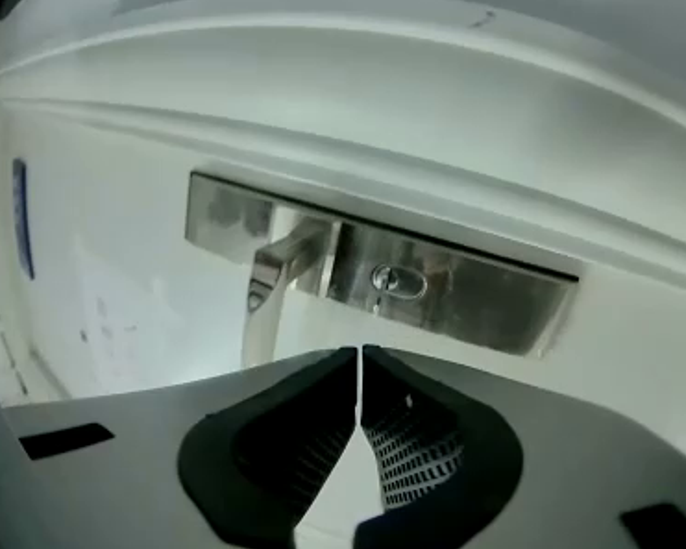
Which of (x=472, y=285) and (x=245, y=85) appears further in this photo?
(x=472, y=285)

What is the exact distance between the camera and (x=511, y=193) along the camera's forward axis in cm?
12.4

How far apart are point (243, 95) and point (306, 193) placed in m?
0.079

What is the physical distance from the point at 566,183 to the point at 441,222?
0.251 ft

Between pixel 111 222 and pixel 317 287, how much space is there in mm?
293

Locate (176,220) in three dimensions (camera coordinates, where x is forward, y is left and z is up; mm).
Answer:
(248, 164, 47)

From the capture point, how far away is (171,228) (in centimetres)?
25.4

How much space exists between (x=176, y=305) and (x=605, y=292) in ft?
1.270

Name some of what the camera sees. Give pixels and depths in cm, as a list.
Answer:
- lock cylinder (392,281): 18.7 cm

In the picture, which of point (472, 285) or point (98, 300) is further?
point (98, 300)

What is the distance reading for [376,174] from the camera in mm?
142

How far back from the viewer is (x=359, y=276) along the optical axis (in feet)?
0.634

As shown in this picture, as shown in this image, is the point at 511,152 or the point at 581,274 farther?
the point at 581,274

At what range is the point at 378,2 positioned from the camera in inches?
3.68

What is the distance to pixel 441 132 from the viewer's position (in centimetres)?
11.9

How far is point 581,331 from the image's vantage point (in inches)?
6.55

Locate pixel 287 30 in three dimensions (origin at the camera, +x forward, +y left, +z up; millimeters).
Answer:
(114, 32, 130)

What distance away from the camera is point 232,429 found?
0.063 meters
